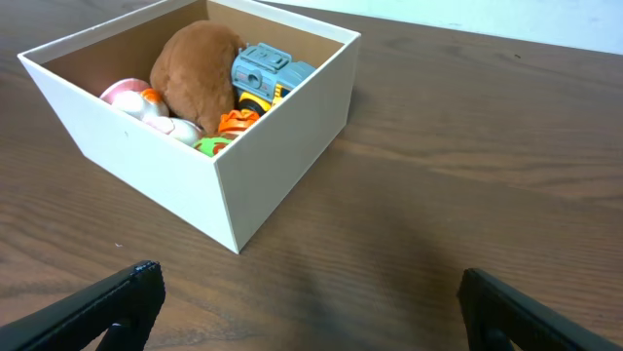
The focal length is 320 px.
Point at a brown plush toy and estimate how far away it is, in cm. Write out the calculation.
Pixel: (191, 79)
Edges: (163, 48), (234, 90)
Apparent size = sqrt((234 - 163)^2 + (90 - 48)^2) = 82 px
Actual size: about 7.1 cm
Depth = focal length * actual size / apparent size = 320 * 7.1 / 82 = 27.7 cm
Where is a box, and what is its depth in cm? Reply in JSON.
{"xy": [224, 191], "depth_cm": 18.4}
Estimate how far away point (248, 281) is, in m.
0.228
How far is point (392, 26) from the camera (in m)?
0.520
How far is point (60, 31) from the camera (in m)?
0.455
